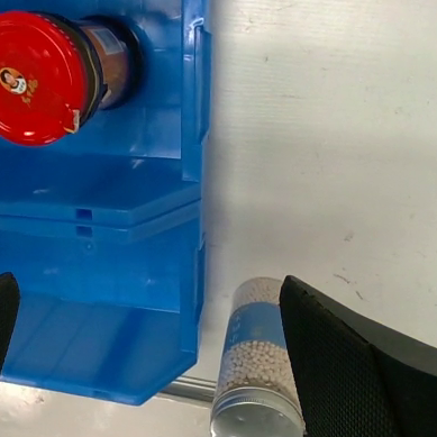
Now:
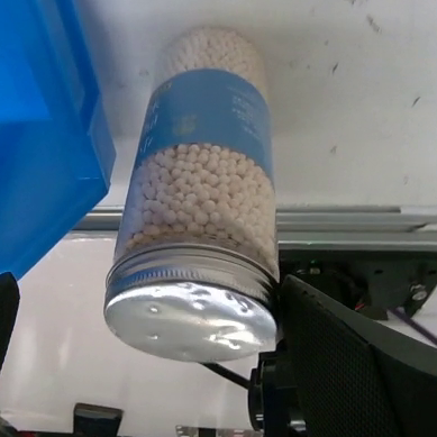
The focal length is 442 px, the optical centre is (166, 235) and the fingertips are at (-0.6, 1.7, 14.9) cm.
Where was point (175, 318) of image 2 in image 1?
[248, 427]
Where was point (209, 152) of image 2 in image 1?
[269, 346]
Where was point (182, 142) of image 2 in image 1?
[255, 339]
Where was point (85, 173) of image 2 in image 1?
[187, 348]
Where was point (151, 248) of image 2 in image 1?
[240, 388]
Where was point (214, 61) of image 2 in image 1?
[270, 298]
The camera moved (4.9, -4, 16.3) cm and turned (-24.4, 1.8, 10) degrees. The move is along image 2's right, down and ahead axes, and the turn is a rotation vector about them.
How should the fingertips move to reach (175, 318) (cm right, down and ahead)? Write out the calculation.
Same point in image 1: (248, 427)
Lens distortion: small
Corrected for the turn = (248, 427) rotated by (24.4, -1.8, -10) degrees = (242, 214)
Parallax in y = 214 - 318 = -104 px
Pixels from centre = 214 - 235 = -21 px
Depth = (focal length * move down - pixels from centre * move ahead) / parallax = (442 * (-4) - (-21) * 16.3) / (-104) = (-1768 - (-342.3)) / (-104) = -1425.7 / (-104) = 13.7 cm
Right of the camera = (x - centre x) * depth / focal length = (175 - 166) * 13.7 / 442 = 0.3 cm
Down from the camera = (y - centre y) * depth / focal length = (318 - 235) * 13.7 / 442 = 2.6 cm
Offset = (right, down, depth) - fingertips = (0.3, 2.6, 13.7) - (-0.6, 1.7, 14.9) = (0.9, 0.9, -1.2) cm
Is that point where the fingertips would close? yes
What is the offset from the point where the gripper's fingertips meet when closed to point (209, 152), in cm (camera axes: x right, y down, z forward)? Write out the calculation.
Same point in image 1: (269, 346)
Lens distortion: small
Corrected for the turn = (269, 346) rotated by (24.4, -1.8, -10) degrees = (255, 137)
Parallax in x = 255 - 209 = 46 px
Pixels from centre = 255 - 166 = 89 px
Depth = (focal length * move right - pixels from centre * move ahead) / parallax = (442 * 4.9 - 89 * 16.3) / 46 = (2165.8 - 1450.7) / 46 = 715.1 / 46 = 15.5 cm
Right of the camera = (x - centre x) * depth / focal length = (209 - 166) * 15.5 / 442 = 1.5 cm
Down from the camera = (y - centre y) * depth / focal length = (152 - 235) * 15.5 / 442 = -2.9 cm
Offset = (right, down, depth) - fingertips = (1.5, -2.9, 15.5) - (-0.6, 1.7, 14.9) = (2.1, -4.6, 0.6) cm
Is that point where the fingertips would close? no
